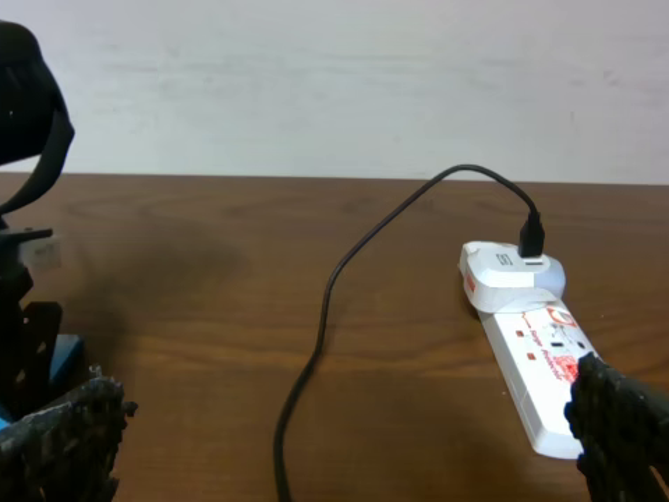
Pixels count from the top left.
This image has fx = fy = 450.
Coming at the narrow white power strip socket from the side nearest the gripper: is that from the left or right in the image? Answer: left
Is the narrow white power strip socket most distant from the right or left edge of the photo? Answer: left
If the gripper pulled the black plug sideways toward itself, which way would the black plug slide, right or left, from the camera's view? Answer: left
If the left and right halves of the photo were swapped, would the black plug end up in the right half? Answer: no
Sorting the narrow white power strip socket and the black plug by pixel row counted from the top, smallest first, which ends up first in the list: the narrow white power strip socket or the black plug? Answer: the black plug
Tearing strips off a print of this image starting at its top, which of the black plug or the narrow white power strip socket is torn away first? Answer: the black plug
